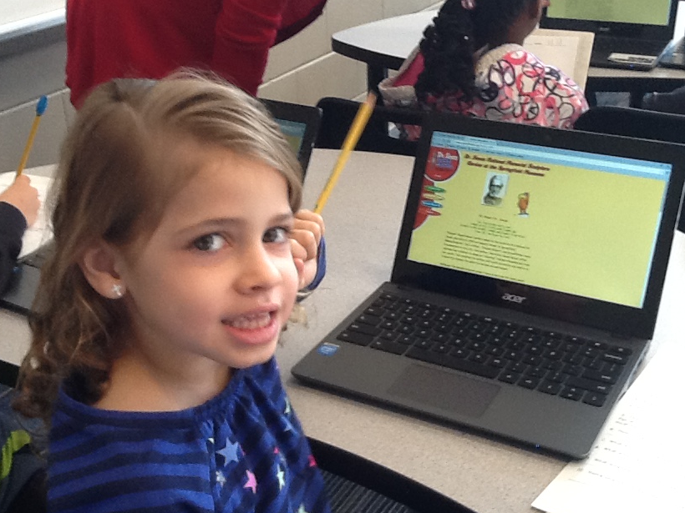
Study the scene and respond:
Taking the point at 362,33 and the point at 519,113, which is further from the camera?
the point at 362,33

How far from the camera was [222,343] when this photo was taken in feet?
2.54

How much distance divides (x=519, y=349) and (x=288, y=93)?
2.74m

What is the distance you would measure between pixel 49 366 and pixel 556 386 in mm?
554

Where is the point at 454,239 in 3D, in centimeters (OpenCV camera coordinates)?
(16, -2, 118)

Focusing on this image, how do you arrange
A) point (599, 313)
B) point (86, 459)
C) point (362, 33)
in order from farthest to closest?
point (362, 33) → point (599, 313) → point (86, 459)

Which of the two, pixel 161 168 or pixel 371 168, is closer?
pixel 161 168

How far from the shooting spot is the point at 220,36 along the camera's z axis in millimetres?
1618

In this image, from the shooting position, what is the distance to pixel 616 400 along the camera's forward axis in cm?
96

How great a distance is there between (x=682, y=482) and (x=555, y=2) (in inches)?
89.2

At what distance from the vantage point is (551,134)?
3.69 feet

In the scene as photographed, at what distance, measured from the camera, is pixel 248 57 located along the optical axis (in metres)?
1.64

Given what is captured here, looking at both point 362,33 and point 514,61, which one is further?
point 362,33

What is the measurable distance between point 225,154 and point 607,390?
507 millimetres

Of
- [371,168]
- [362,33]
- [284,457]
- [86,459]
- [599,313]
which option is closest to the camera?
[86,459]

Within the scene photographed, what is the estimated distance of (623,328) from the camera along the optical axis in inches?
42.4

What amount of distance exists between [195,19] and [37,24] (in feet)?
2.47

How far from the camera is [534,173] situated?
1.13m

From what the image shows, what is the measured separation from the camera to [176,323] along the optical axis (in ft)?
2.56

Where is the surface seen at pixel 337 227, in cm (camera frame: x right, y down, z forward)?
(-1, -5, 151)

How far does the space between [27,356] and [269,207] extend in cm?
33

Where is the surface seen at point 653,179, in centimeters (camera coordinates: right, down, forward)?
(39, -10, 107)

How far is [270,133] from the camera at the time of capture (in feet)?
2.82
